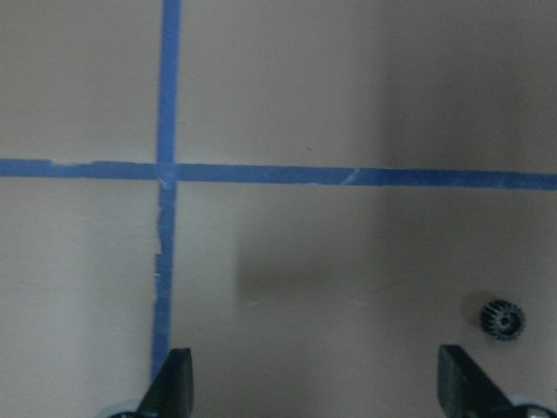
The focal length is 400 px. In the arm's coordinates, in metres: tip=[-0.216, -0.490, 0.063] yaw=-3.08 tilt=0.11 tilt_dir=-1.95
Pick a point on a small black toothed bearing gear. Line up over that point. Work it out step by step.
Small black toothed bearing gear: pixel (503, 320)
Going straight down, the gripper lands at: (298, 309)
Gap right in the picture ≈ 0.118 m
Gap up in the picture ≈ -0.008 m
Picture right, in the arm's axes = (cos(yaw), sin(yaw)) = (cos(-3.08), sin(-3.08)) = (-0.998, -0.062)
Picture up, in the arm's axes = (-sin(yaw), cos(yaw)) = (0.062, -0.998)
Move = gap right × picture right + gap up × picture up = 0.118 × (-0.998, -0.062) + (-0.008) × (0.062, -0.998) = (-0.118, 0.001) m
Goal = tip + move = (-0.216, -0.490) + (-0.118, 0.001) = (-0.334, -0.489) m
Distance to move = √((-0.118)² + 0.001²) = 0.118 m
Lined up already (within 0.02 m)? 0.118 ≥ 0.02, so no
